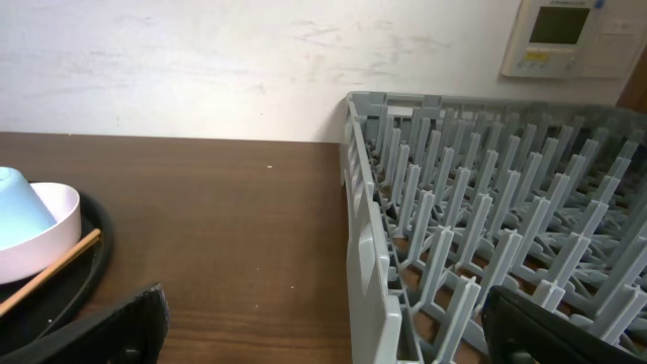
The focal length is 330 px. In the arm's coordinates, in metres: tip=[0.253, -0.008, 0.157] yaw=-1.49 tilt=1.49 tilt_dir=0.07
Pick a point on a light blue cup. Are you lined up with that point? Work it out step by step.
Light blue cup: at (27, 218)
Going straight down, the gripper lands: below the picture
Error right in the picture ~ -0.271 m
Error up in the picture ~ 0.181 m
Picture right, in the arm's axes = (cos(yaw), sin(yaw)) = (cos(-1.49), sin(-1.49)) = (0.081, -0.997)
Picture up, in the arm's axes = (-sin(yaw), cos(yaw)) = (0.997, 0.081)
Move = error right * picture right + error up * picture up = -0.271 * (0.081, -0.997) + 0.181 * (0.997, 0.081) = (0.159, 0.285) m
Goal = tip + move = (0.253, -0.008) + (0.159, 0.285) = (0.412, 0.277) m
Distance to move = sqrt(0.159**2 + 0.285**2) = 0.326 m
Lined up (within 0.02 m)? 0.326 >= 0.02, so no
